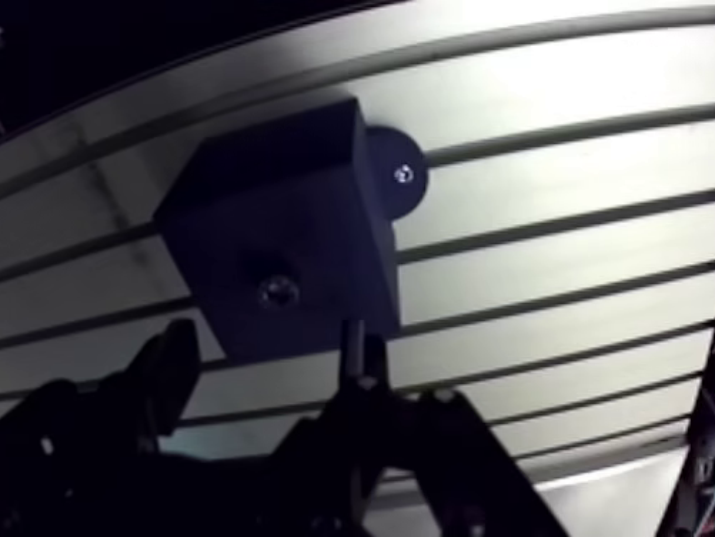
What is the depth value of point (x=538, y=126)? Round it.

The camera is 23cm from point (x=538, y=126).

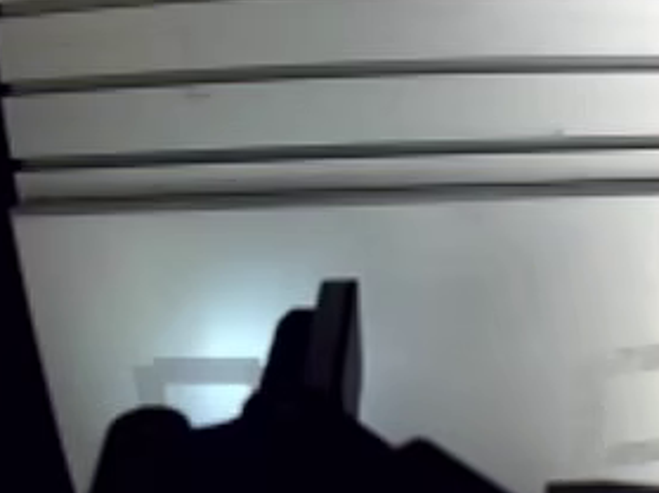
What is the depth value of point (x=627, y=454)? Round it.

The camera is 61cm from point (x=627, y=454).

